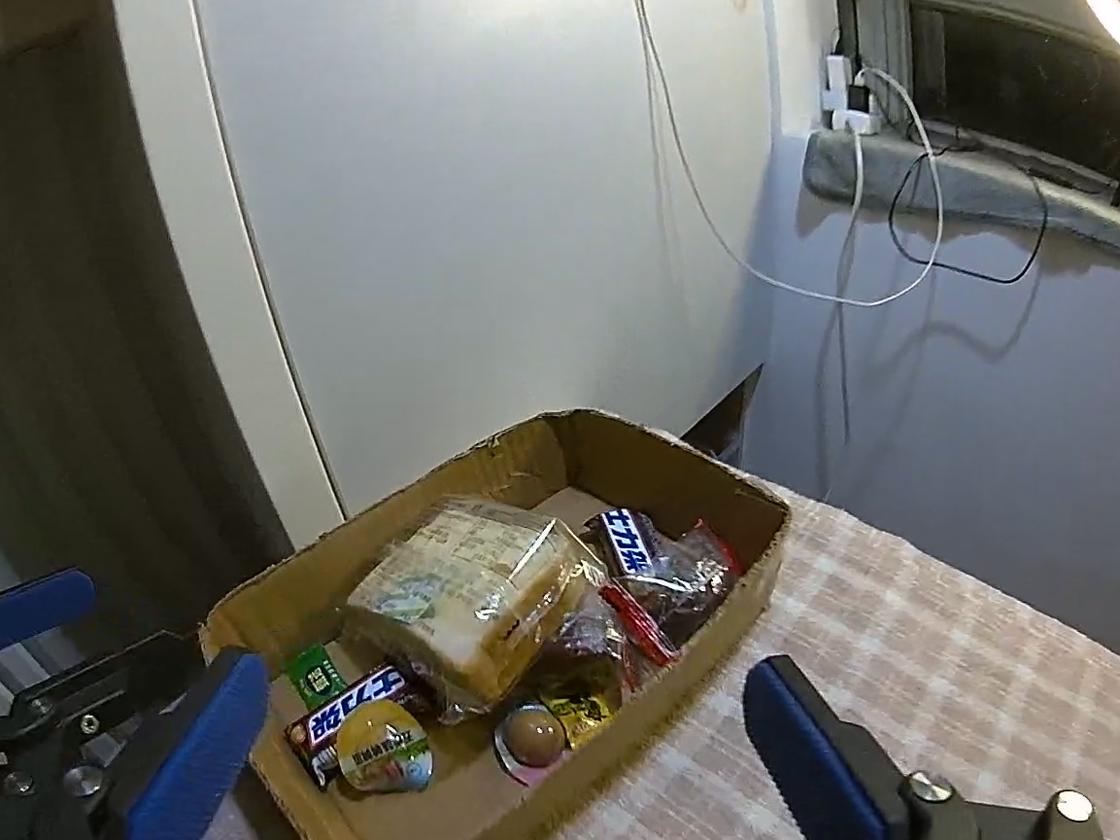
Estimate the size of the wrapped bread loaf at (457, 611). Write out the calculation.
Actual size ~ 8.9 cm
Opposite edges: (412, 665), (539, 514)
Apparent size = sqrt((539 - 412)**2 + (665 - 514)**2) = 197 px
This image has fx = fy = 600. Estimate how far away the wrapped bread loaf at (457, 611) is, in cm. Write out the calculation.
Distance from the camera = focal length * actual size / apparent size = 600 * 8.9 / 197 = 27.1 cm
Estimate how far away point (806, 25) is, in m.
0.530
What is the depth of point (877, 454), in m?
0.692
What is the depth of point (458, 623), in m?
0.242
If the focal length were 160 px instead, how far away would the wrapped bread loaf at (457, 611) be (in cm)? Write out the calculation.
Distance from the camera = focal length * actual size / apparent size = 160 * 8.9 / 197 = 7.2 cm
